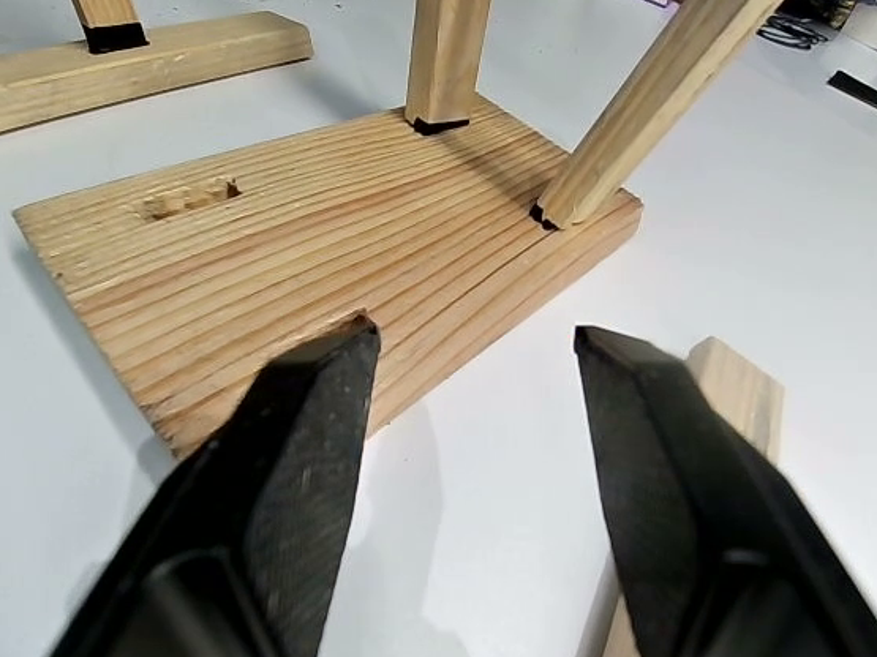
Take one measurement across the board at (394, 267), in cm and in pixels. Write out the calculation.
Actual span ≈ 22.6 cm
Edge pixels: (99, 345), (640, 203)
Span in pixels = sqrt((640 - 99)^2 + (345 - 203)^2) = 559 px
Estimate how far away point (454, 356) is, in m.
0.174
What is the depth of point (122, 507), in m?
0.128
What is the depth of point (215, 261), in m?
0.161
